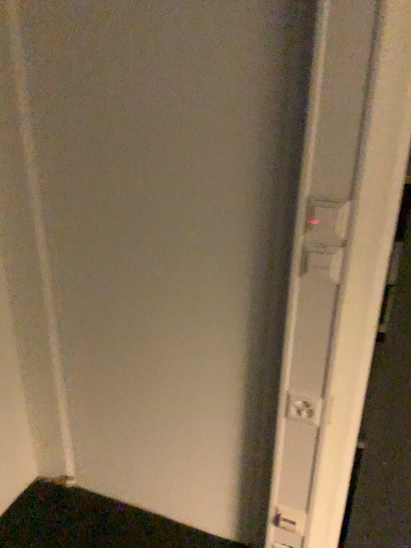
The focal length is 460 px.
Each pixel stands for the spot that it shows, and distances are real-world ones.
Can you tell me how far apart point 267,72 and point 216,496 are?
1295 mm

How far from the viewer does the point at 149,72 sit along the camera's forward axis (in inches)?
43.1

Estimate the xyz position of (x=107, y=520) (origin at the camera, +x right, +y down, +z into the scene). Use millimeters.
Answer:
(-351, 906, 1640)

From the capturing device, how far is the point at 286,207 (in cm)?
108

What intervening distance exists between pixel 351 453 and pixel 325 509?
7.7 inches

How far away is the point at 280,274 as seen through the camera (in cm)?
114

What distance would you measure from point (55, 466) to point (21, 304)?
69 cm

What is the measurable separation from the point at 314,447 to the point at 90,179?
0.94m

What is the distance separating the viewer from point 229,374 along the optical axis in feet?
4.35

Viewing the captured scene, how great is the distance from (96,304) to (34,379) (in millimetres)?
428

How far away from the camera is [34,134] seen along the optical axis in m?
1.27

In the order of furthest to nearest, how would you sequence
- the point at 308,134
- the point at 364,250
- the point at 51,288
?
the point at 51,288 > the point at 364,250 > the point at 308,134

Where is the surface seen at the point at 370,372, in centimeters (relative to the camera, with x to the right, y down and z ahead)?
(46, 29, 126)

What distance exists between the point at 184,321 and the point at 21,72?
803 millimetres

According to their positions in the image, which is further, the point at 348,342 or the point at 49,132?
the point at 49,132

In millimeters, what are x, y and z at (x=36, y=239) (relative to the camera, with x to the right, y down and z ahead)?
(-511, -86, 1387)

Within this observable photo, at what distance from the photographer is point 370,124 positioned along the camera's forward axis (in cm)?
94

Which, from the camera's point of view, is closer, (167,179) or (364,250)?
(364,250)

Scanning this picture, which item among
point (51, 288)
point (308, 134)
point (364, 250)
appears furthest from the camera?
point (51, 288)

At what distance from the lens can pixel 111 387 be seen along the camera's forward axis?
150 cm

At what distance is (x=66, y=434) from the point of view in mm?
1664

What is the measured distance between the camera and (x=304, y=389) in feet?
3.76
